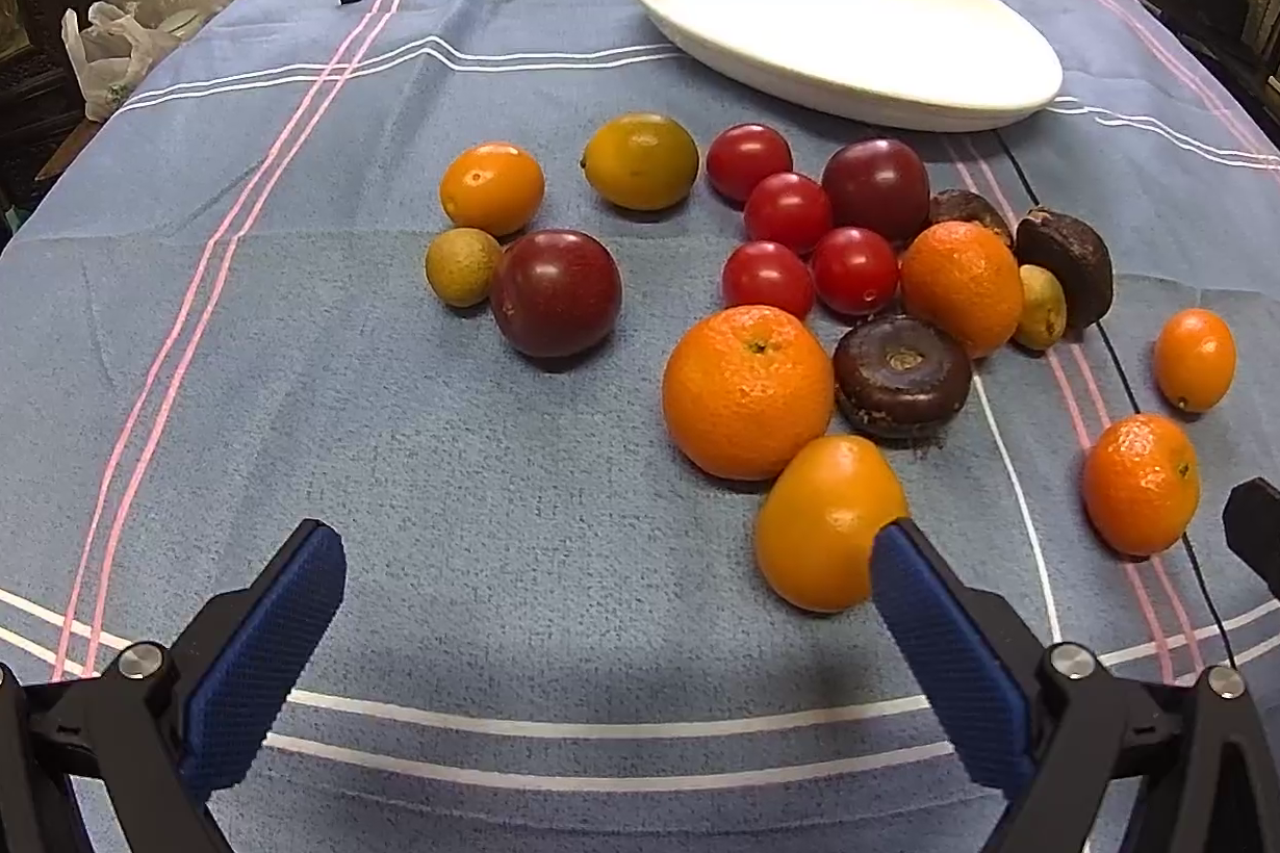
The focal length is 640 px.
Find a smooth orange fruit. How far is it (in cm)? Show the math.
Location: (749, 380)
Edge pixels: (680, 449), (810, 332)
Apparent span = √((810 - 680)² + (449 - 332)²) = 175 px
Real span ≈ 4.4 cm
Depth = focal length · real span / apparent span = 640 · 4.4 / 175 = 16.1 cm
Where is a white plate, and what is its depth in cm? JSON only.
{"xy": [842, 27], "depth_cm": 33.6}
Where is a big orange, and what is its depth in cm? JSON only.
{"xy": [964, 286], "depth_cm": 16.9}
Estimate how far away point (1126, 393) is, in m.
0.180
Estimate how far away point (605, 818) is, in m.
0.116
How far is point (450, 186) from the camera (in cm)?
21.2
